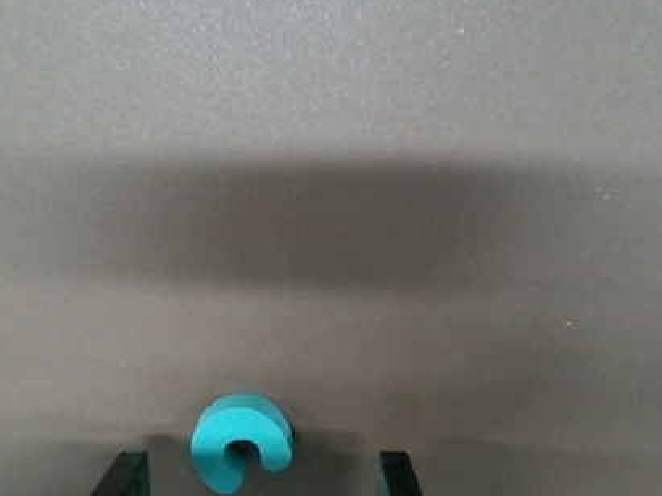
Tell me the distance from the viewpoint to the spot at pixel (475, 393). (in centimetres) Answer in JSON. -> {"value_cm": 16.2}
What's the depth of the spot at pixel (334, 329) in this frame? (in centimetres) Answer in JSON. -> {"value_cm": 15.6}
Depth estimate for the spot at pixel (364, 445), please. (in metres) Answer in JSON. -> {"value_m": 0.164}
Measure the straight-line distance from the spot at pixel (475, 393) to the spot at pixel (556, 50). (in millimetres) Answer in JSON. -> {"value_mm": 85}
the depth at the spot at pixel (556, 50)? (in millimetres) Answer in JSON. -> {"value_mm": 143}
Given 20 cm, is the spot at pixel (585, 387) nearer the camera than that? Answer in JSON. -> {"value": true}
